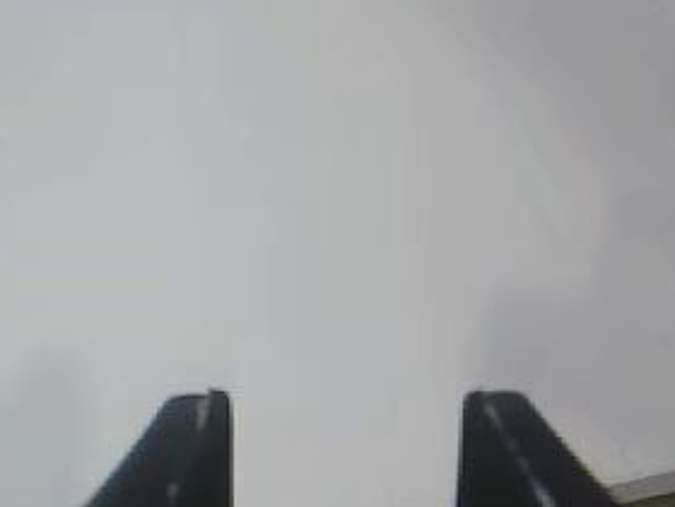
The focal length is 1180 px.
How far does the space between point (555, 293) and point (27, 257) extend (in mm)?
173

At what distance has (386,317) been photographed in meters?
0.374

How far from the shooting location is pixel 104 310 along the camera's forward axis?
0.382m

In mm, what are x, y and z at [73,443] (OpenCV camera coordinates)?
(-79, 56, 358)

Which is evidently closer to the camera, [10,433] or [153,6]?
[10,433]

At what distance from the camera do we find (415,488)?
343 millimetres

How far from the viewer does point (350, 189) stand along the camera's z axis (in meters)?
0.401

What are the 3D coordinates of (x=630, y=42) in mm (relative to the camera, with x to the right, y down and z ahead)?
(106, -76, 426)

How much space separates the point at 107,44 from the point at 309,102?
8.5cm

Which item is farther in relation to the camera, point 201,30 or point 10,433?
point 201,30

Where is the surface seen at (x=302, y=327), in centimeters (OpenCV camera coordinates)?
(-1.1, 2.3, 37.4)

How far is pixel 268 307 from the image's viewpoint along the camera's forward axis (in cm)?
37.8

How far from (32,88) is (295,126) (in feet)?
0.334

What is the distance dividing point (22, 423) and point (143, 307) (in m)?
0.051

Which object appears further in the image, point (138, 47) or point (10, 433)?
point (138, 47)

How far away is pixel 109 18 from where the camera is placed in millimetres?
454

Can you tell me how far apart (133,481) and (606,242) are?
0.304m

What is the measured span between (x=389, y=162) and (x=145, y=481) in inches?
12.41

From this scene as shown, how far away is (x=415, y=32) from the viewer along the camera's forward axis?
437mm

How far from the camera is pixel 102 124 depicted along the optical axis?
1.395ft

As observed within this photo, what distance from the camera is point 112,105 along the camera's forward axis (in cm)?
43.0
